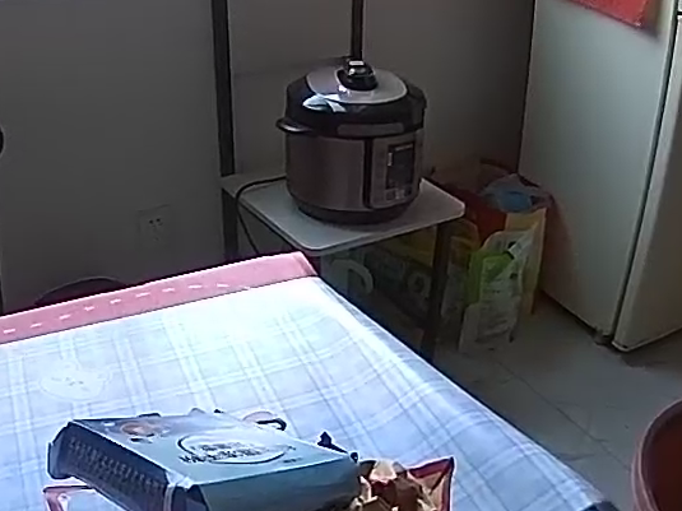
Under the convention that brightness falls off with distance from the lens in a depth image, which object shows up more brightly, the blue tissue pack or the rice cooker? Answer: the blue tissue pack
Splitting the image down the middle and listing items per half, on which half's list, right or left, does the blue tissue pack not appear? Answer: right
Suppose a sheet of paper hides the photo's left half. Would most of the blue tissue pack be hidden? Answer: yes
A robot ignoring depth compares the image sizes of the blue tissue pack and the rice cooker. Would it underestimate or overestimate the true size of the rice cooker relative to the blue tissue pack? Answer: underestimate
